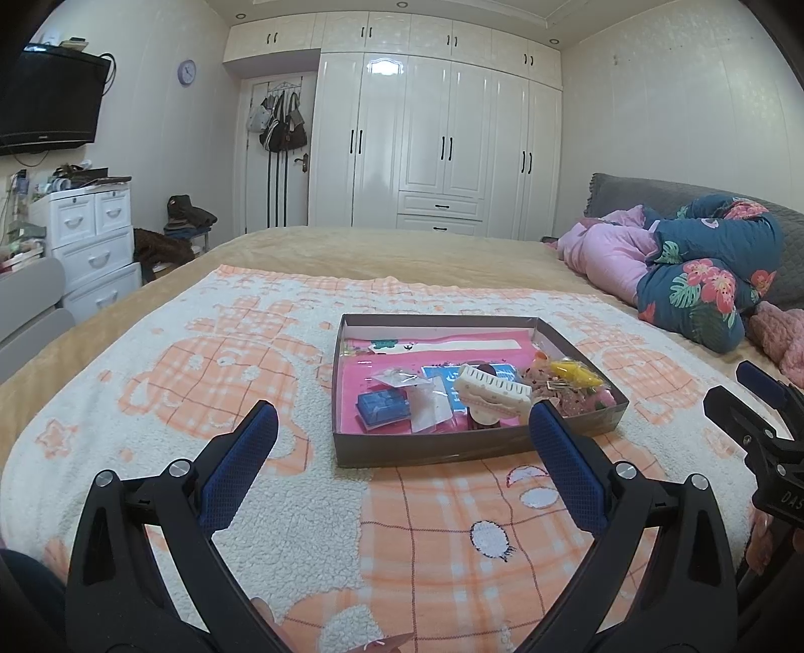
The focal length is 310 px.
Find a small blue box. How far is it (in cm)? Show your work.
Pixel: (383, 407)
Edge pixels: (359, 412), (407, 400)
Size in pixels = √((407 - 359)² + (412 - 400)²) = 49 px
Real size ≈ 4.5 cm
Depth = focal length × real size / size in pixels = 310 × 4.5 / 49 = 28.5 cm
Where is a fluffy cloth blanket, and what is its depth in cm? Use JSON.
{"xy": [459, 556], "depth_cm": 15.3}
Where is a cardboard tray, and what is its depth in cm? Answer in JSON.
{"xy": [364, 450], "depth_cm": 21.9}
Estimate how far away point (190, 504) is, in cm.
5.0
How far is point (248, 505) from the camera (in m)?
0.171
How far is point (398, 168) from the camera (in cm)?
247.9
